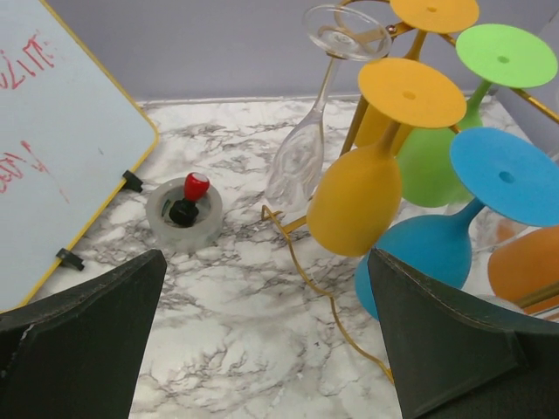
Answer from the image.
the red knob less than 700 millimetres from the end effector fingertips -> yep
